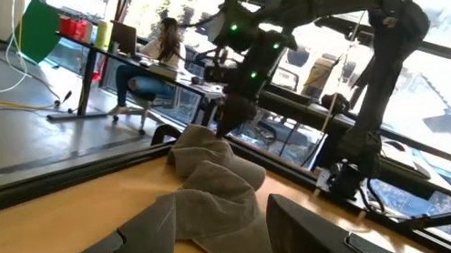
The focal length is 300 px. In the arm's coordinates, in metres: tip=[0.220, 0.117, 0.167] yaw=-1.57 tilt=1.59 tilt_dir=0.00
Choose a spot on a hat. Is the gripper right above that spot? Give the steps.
Hat: at (220, 216)
Spot straight below the gripper: below the image
Gap right in the image ≈ 0.080 m
Gap up in the image ≈ 0.247 m
Image right, in the arm's axes = (cos(yaw), sin(yaw)) = (cos(-1.57), sin(-1.57)) = (0.001, -1.000)
Image up, in the arm's axes = (-sin(yaw), cos(yaw)) = (1.000, 0.001)
Move = gap right × image right + gap up × image up = 0.080 × (0.001, -1.000) + 0.247 × (1.000, 0.001) = (0.247, -0.080) m
Target = tip + move = (0.220, 0.117) + (0.247, -0.080) = (0.467, 0.037) m
Distance to move = √(0.247² + (-0.080)²) = 0.260 m
Lined up (within 0.02 m)? 0.260 ≥ 0.02, so no
